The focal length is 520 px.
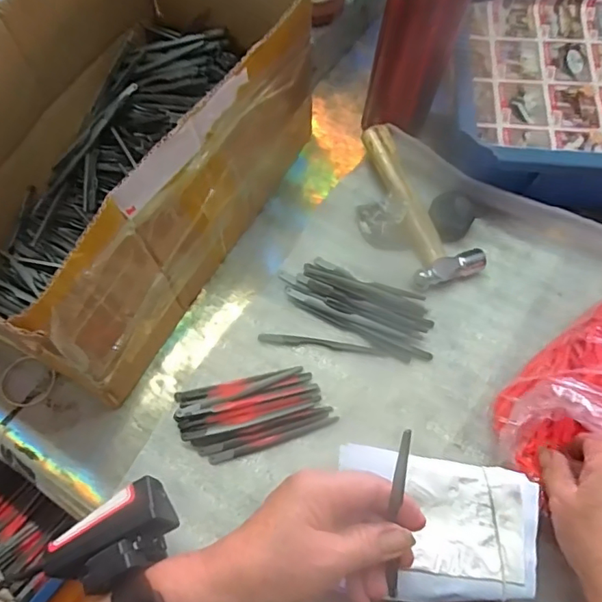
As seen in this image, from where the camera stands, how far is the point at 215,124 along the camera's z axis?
354mm

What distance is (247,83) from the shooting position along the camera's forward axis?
366 millimetres

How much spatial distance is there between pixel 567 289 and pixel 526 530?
0.705 ft

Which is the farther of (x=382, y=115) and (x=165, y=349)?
(x=382, y=115)

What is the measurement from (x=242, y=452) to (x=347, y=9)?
425 mm

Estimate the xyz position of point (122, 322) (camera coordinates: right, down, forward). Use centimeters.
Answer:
(-12.3, 1.5, 34.7)

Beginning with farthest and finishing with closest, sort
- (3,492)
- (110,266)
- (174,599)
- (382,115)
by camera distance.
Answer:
(3,492)
(382,115)
(110,266)
(174,599)

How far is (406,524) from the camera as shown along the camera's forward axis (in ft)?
0.948

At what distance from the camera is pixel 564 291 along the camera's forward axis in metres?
0.461

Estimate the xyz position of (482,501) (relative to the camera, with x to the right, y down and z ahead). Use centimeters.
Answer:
(12.0, 13.5, 34.7)

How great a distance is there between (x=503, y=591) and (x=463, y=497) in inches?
2.32

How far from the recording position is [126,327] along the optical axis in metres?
0.353

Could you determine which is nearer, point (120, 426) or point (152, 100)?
point (120, 426)

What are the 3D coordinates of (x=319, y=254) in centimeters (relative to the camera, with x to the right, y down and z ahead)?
(1.5, -3.9, 45.9)

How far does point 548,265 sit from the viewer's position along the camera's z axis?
470mm

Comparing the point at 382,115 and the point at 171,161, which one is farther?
the point at 382,115

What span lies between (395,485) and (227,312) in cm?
21.1

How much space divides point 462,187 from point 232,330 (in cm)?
23.8

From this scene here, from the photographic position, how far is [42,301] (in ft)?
0.903

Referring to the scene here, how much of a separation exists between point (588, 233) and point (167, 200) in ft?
1.171

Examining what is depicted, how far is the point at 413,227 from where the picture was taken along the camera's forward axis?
1.493 ft

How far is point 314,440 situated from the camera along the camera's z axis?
1.304ft

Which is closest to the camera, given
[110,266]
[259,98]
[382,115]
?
[110,266]
